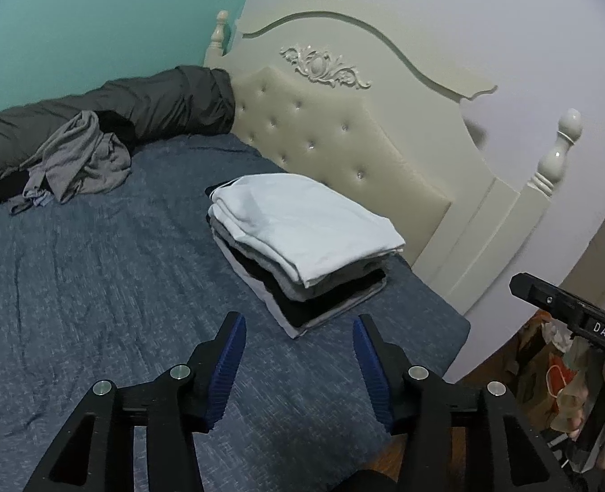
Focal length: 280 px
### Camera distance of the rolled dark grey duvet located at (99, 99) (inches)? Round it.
Close to 29 inches.

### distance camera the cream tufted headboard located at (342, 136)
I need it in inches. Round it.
Roughly 29 inches from the viewpoint.

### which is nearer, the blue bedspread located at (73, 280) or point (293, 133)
The blue bedspread located at (73, 280) is closer.

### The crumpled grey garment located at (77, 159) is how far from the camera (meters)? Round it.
0.59 meters, roughly.

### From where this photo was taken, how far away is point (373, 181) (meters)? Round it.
Looks like 0.70 meters.

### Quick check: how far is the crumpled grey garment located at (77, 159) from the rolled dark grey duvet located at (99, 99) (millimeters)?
357 millimeters or so.

